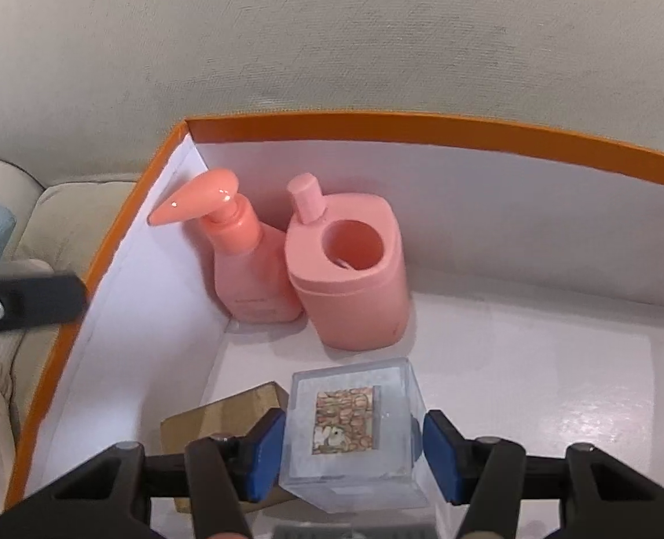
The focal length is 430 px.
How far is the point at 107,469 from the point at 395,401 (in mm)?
83

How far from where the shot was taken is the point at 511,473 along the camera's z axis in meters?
0.07

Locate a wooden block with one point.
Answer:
(225, 418)

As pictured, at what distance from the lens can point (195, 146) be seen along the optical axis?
0.703 feet

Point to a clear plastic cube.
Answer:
[352, 436]

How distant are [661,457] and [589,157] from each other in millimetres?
165

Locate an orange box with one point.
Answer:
(485, 132)

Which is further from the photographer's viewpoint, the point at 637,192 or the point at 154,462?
the point at 637,192

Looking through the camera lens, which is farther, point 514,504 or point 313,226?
point 313,226

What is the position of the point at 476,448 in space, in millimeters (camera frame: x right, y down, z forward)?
(32, 40, 87)

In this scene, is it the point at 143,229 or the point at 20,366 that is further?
the point at 20,366

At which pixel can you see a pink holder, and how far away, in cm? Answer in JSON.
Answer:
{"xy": [352, 280], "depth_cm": 19.0}

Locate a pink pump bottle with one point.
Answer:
[242, 262]

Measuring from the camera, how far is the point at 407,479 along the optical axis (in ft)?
0.36

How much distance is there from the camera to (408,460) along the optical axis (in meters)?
0.11

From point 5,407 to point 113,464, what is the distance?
0.28 metres

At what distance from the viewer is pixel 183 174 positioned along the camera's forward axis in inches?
8.19

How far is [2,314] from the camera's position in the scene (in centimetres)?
10.4

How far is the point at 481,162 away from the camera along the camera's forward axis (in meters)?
0.18

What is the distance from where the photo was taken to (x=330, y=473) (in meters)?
0.11

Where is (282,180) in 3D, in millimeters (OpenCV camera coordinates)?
(-26, -47, 221)

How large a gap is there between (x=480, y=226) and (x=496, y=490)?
16.3 centimetres
